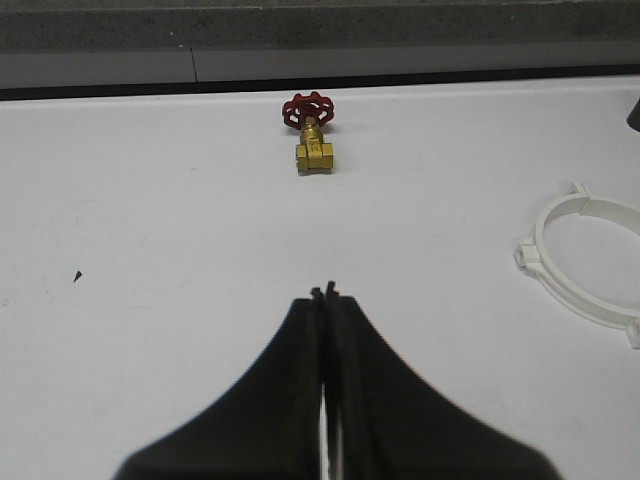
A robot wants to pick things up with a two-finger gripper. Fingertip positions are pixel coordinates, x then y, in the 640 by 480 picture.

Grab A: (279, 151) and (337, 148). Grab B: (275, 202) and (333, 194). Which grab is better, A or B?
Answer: A

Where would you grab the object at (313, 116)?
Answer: [[290, 138], [332, 135]]

